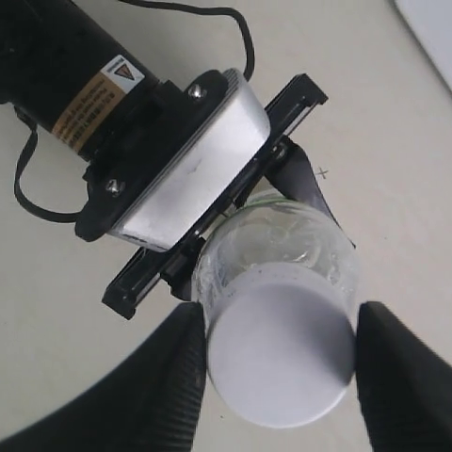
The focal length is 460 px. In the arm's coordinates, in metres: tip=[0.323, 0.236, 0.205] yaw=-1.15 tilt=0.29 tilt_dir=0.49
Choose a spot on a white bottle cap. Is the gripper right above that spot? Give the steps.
White bottle cap: pixel (281, 388)
Spot straight below the gripper: (279, 235)
Error right in the image ~ 0.000 m
Error up in the image ~ -0.005 m
Image right, in the arm's axes = (cos(yaw), sin(yaw)) = (cos(-1.15), sin(-1.15)) = (0.408, -0.913)
Image up, in the arm's axes = (-sin(yaw), cos(yaw)) = (0.913, 0.408)
Move = error right * image right + error up * image up = 0.000 * (0.408, -0.913) + (-0.005) * (0.913, 0.408) = (-0.005, -0.002) m
Goal = tip + move = (0.323, 0.236) + (-0.005, -0.002) = (0.318, 0.234) m
Distance to move = sqrt((-0.005)**2 + (-0.002)**2) = 0.005 m
Lined up (within 0.02 m)? 0.005 < 0.02, so yes
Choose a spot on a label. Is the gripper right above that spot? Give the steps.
Label: pixel (109, 87)
Spot straight below the gripper: (279, 235)
Error right in the image ~ -0.079 m
Error up in the image ~ 0.080 m
Image right, in the arm's axes = (cos(yaw), sin(yaw)) = (cos(-1.15), sin(-1.15)) = (0.408, -0.913)
Image up, in the arm's axes = (-sin(yaw), cos(yaw)) = (0.913, 0.408)
Move = error right * image right + error up * image up = -0.079 * (0.408, -0.913) + 0.080 * (0.913, 0.408) = (0.041, 0.105) m
Goal = tip + move = (0.323, 0.236) + (0.041, 0.105) = (0.364, 0.341) m
Distance to move = sqrt(0.041**2 + 0.105**2) = 0.113 m
Lined up (within 0.02 m)? 0.113 >= 0.02, so no
